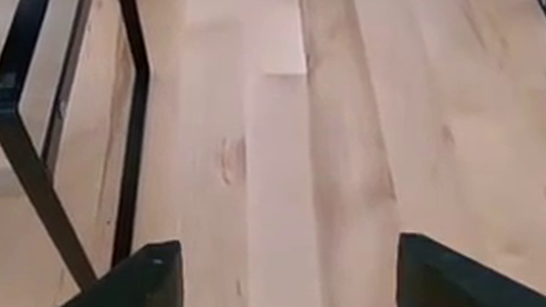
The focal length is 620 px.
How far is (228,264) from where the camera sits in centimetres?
35.5

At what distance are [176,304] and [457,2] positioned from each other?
472 millimetres

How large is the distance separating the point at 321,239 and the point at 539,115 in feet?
0.607

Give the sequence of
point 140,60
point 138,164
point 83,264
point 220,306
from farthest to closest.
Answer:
point 140,60, point 138,164, point 220,306, point 83,264

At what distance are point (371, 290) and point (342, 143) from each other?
10.6 centimetres

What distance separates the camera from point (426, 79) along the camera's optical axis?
1.489 ft

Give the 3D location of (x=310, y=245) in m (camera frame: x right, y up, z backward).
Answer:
(0.021, -0.054, -0.365)

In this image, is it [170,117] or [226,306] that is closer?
[226,306]

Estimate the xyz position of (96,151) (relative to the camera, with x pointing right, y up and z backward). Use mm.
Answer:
(-118, 1, -404)

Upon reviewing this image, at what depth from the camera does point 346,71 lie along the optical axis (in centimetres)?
45.8

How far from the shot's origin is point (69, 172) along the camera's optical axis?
1.287ft

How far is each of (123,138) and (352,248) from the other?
168 millimetres

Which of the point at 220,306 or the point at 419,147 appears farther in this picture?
the point at 419,147

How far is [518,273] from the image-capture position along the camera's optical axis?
0.357 metres

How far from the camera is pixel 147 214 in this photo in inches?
14.72

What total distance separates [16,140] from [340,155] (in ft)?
0.807

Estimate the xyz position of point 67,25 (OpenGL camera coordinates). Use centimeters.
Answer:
(-8.3, 5.1, -24.5)

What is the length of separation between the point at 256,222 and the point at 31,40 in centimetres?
19.8

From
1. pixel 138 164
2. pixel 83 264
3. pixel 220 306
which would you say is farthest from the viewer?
pixel 138 164

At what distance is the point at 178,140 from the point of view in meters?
0.412

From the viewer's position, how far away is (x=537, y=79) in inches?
18.04

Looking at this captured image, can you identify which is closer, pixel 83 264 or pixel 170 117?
pixel 83 264

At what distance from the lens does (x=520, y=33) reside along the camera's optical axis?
0.489 metres
